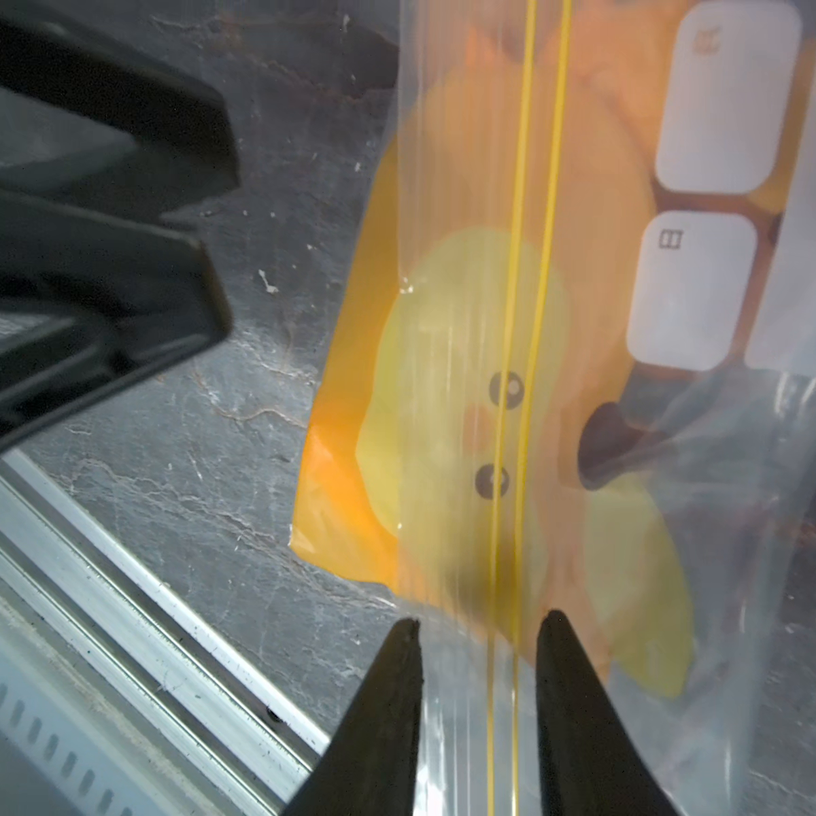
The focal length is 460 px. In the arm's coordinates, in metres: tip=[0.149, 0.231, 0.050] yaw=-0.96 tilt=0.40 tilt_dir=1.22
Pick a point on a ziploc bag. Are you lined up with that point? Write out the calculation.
Ziploc bag: pixel (668, 191)
Spot straight below the gripper: (510, 555)
Gap right in the picture ≈ 0.037 m
Gap up in the picture ≈ 0.093 m
Picture right, in the arm's axes = (cos(yaw), sin(yaw)) = (cos(-0.96), sin(-0.96)) = (0.574, -0.819)
Picture up, in the arm's axes = (-sin(yaw), cos(yaw)) = (0.819, 0.574)
Move = gap right · picture right + gap up · picture up = 0.037 · (0.574, -0.819) + 0.093 · (0.819, 0.574) = (0.097, 0.023) m
Target = tip + move = (0.149, 0.231) + (0.097, 0.023) = (0.246, 0.254) m
Length of the move = √(0.097² + 0.023²) = 0.100 m
Lined up (within 0.02 m)? 0.100 ≥ 0.02, so no
